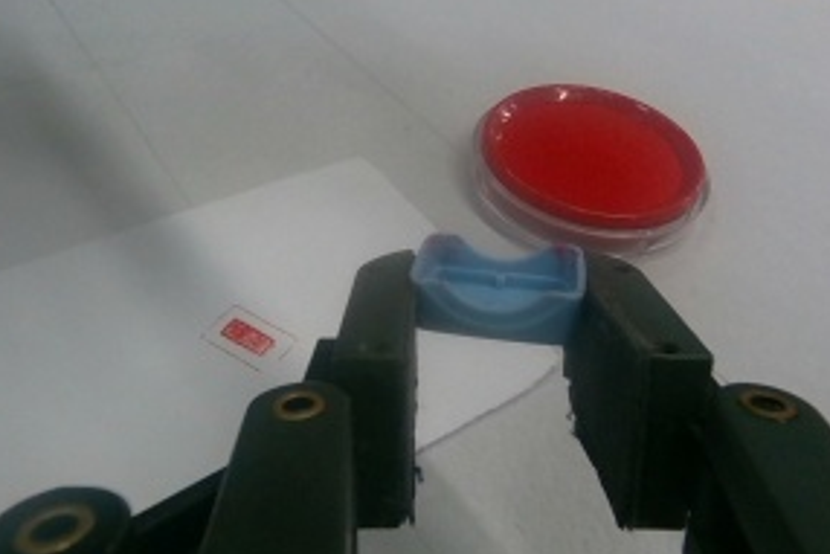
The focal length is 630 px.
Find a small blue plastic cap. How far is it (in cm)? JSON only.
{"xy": [486, 297], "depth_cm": 8.3}
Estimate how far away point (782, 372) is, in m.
0.172
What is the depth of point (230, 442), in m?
0.144
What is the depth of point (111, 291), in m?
0.171
